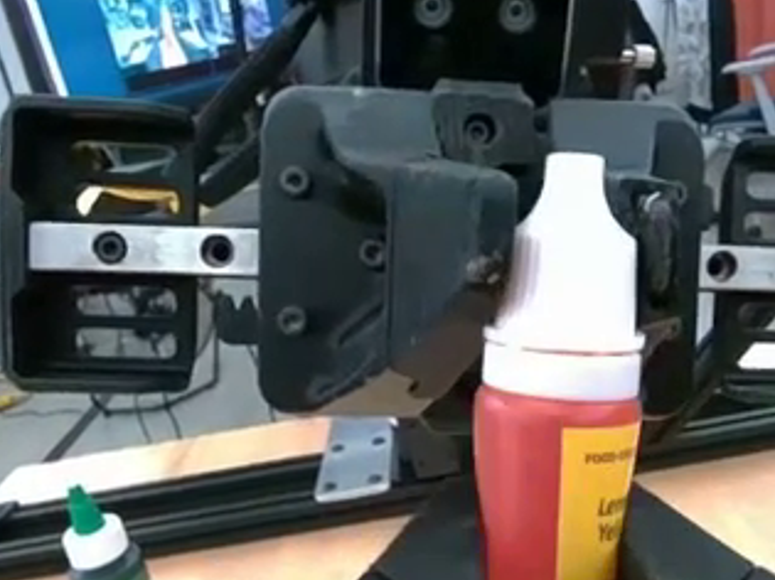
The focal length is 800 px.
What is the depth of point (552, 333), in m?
0.083
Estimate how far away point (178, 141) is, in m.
0.156
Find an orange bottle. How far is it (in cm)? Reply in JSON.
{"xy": [557, 409], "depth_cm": 8.3}
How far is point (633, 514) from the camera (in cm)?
8.8
